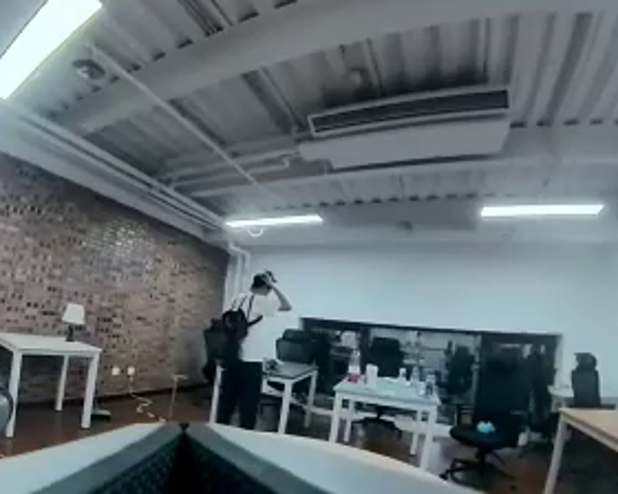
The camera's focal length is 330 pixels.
Taking depth into account, the spot at 65,140 and the spot at 243,58 are 1.84m apart.
Taking depth into account, the spot at 391,137 and the spot at 5,292 are 3.49m apart.
Taking depth into account, the spot at 462,102 and the spot at 40,345 are 3.63m apart.
In terms of distance to the camera, between the spot at 65,140 and the spot at 40,345 the larger belongs to the spot at 65,140.
